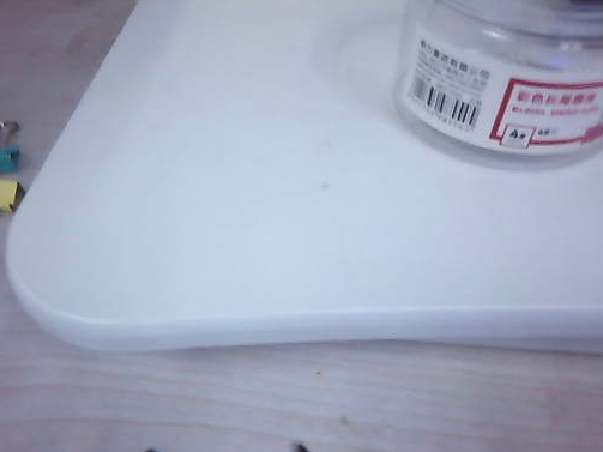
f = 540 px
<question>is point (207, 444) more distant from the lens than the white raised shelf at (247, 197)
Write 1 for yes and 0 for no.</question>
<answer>0</answer>
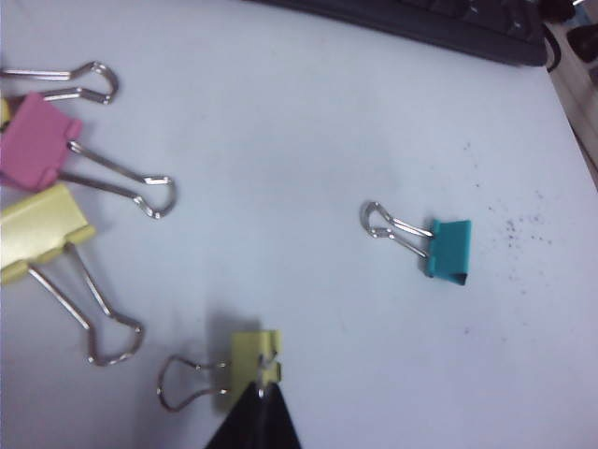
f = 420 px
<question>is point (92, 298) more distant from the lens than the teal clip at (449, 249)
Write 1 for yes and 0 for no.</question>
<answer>0</answer>
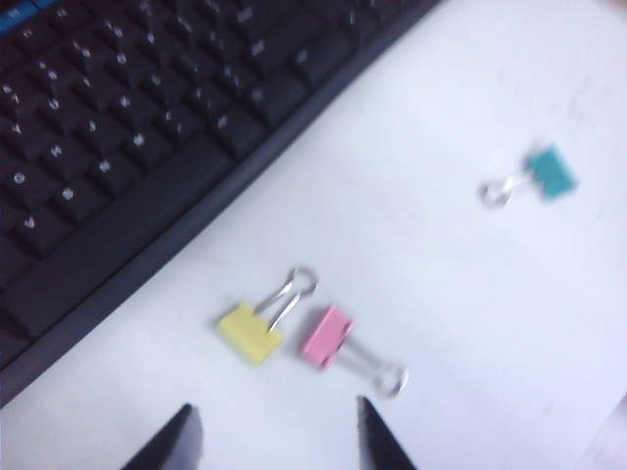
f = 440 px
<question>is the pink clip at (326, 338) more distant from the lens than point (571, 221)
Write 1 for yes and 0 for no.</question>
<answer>0</answer>
